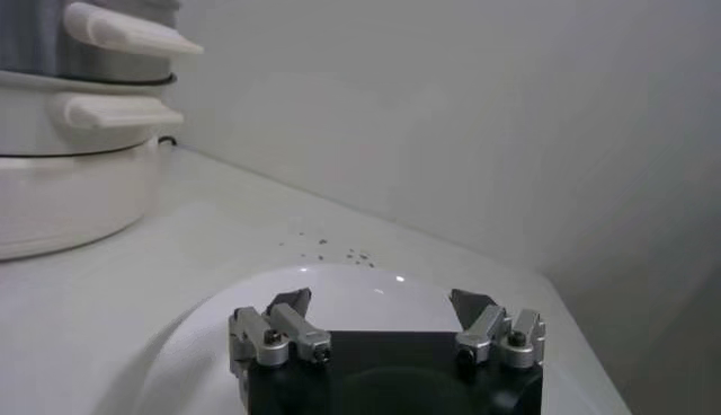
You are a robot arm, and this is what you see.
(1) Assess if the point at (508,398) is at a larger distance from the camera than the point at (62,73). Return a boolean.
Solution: false
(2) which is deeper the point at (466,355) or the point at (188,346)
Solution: the point at (188,346)
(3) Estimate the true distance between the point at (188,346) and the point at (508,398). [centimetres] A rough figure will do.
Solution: approximately 20 cm
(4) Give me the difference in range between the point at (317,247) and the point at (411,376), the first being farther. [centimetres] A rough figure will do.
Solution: approximately 32 cm
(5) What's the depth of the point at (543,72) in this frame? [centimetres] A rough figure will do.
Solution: approximately 50 cm
